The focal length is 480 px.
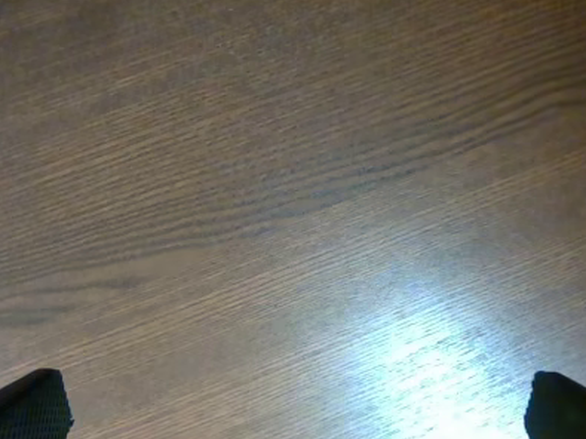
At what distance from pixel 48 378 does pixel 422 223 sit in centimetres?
21.7

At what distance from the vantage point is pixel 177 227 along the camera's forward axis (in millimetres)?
249

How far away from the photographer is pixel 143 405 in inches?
10.31

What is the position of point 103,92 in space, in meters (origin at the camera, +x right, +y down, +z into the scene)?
(-0.092, -0.062, 0.232)

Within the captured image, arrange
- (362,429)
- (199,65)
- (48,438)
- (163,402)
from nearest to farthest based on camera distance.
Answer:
1. (48,438)
2. (199,65)
3. (163,402)
4. (362,429)

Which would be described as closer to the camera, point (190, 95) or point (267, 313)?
point (190, 95)

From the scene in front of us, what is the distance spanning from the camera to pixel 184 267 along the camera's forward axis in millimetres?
253

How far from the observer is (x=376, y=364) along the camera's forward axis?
0.280 m

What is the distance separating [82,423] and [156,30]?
0.685 feet

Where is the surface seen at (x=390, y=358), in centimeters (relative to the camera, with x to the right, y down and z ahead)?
(5.7, 8.1, 28.1)

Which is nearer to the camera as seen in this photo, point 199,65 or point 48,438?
point 48,438

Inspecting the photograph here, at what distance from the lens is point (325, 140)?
0.830ft

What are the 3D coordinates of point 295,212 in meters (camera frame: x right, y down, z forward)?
(0.002, -0.004, 0.257)

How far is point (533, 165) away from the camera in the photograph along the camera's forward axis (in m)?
0.274

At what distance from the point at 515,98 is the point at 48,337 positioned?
282 mm

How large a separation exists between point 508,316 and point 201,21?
0.240m

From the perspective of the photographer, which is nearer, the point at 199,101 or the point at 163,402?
the point at 199,101

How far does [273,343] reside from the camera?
10.54 inches

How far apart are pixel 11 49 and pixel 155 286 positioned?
0.133m

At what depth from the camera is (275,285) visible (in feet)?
0.861

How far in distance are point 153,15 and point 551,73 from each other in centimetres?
21.5

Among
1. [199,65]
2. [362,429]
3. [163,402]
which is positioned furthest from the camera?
[362,429]

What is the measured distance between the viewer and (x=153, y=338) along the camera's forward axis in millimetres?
257
